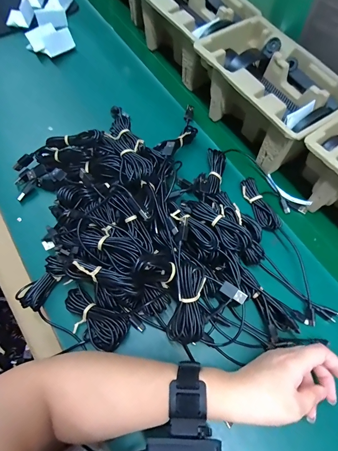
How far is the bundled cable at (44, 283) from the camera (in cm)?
35.3
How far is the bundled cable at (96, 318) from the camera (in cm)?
33.7
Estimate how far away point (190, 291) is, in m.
0.311
